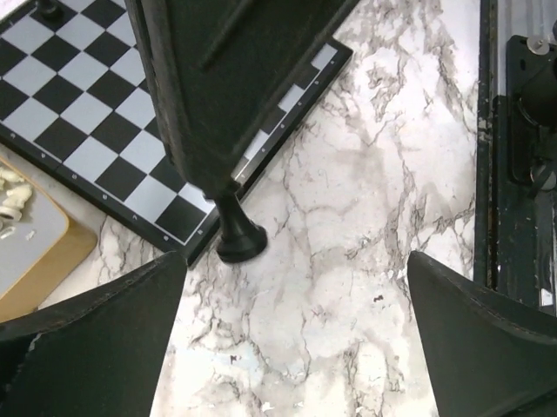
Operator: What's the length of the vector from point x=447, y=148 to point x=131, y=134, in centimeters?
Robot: 31.6cm
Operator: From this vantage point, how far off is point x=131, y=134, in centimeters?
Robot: 35.1cm
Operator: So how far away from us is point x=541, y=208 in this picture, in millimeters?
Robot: 374mm
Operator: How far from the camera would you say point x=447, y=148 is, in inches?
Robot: 15.4in
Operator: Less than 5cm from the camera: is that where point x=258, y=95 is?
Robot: No
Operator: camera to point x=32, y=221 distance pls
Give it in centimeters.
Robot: 33.6cm
